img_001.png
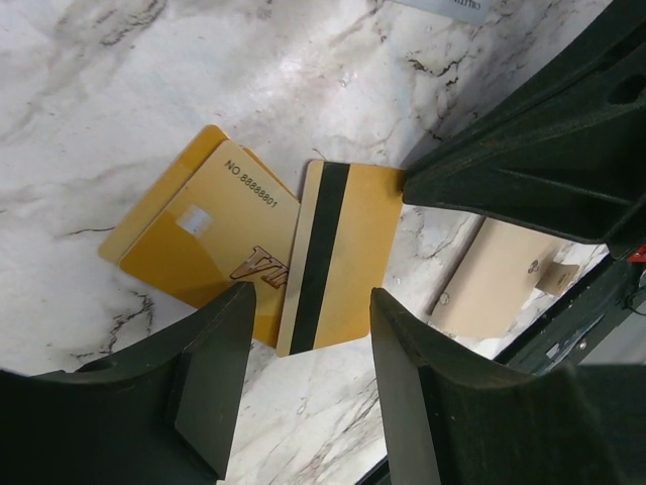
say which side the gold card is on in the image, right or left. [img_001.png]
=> left
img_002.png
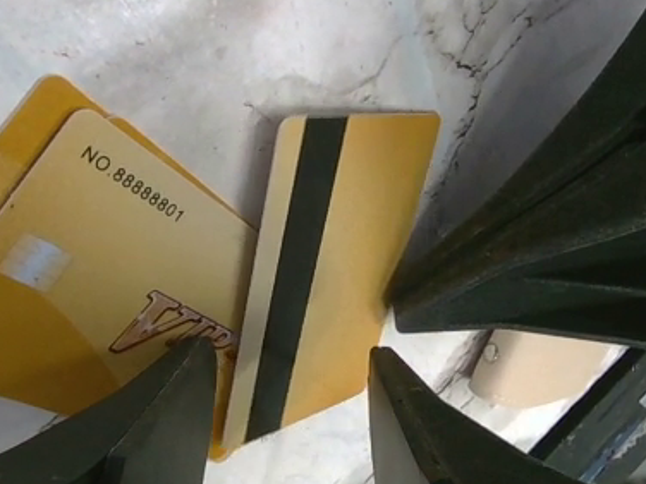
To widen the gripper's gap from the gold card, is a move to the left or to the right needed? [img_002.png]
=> right
